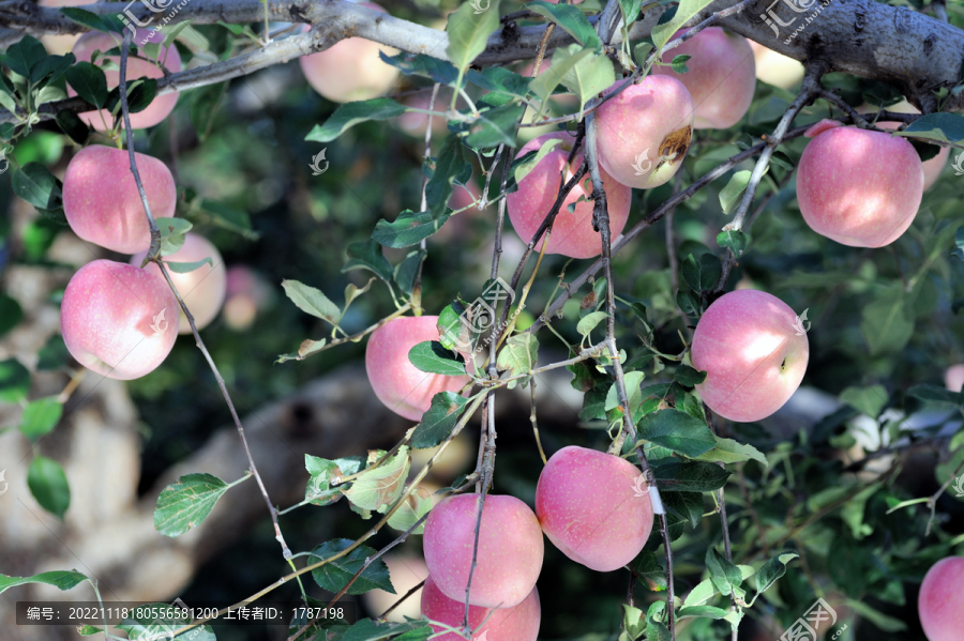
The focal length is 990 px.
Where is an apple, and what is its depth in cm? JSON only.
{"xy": [749, 354], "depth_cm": 60.6}
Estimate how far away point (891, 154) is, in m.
0.644
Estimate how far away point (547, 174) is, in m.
0.657
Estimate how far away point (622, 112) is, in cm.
60.5
